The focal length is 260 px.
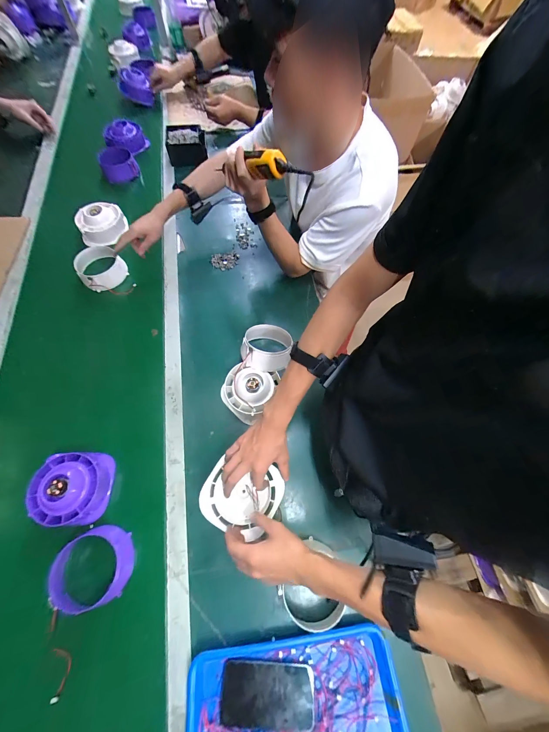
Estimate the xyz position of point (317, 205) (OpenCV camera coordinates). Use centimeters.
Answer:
(11.3, -42.4, 69.5)

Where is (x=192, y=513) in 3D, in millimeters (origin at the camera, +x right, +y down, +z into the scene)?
(-166, 301, 537)

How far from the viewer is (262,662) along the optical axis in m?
0.438

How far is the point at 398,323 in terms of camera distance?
1.090 ft

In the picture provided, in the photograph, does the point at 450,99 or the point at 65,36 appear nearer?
the point at 65,36

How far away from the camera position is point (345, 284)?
360 mm

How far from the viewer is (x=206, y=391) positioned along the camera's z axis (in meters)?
0.656

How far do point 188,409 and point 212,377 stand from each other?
0.099 m

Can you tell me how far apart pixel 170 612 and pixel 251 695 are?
0.179 meters

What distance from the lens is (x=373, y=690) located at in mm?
433

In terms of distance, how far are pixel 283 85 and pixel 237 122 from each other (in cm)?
58.0

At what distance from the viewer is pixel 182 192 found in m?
0.709

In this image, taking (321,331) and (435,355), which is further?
(321,331)

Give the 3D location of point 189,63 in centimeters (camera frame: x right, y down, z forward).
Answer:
(-35.3, -126.0, 110.0)

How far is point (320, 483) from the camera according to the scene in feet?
1.840

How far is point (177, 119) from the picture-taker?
1.053 metres

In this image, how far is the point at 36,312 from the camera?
2.368 feet

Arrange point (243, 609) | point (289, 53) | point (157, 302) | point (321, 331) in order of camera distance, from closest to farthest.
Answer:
point (321, 331) < point (243, 609) < point (289, 53) < point (157, 302)

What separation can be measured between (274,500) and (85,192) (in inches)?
43.33

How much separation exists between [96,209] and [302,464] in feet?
3.008

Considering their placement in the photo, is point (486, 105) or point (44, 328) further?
point (44, 328)

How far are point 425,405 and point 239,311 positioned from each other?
0.547 meters

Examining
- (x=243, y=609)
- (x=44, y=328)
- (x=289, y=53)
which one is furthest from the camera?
(x=44, y=328)
